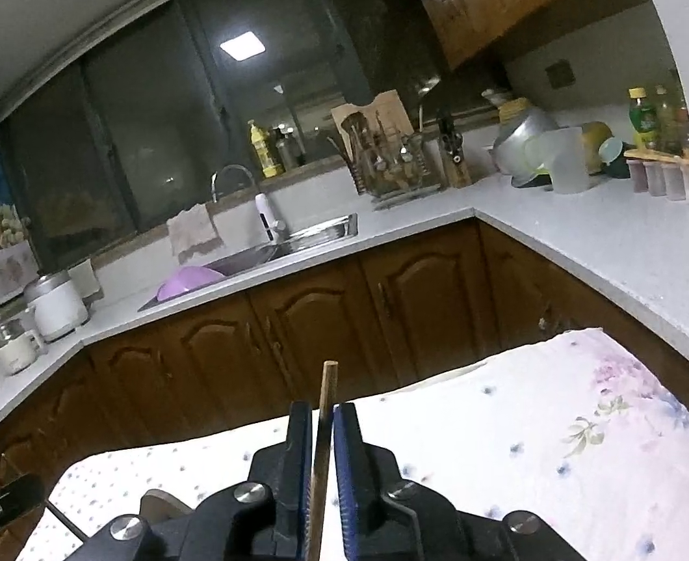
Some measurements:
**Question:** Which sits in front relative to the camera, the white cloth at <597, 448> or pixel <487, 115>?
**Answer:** the white cloth at <597, 448>

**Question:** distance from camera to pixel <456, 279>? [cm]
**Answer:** 116.5 centimeters

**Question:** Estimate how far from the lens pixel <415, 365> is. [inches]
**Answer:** 49.4 inches

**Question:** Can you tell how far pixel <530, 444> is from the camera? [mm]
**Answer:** 321 millimeters

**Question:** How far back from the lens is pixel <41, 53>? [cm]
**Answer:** 144.9 centimeters

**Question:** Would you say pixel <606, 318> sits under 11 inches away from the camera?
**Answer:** nope

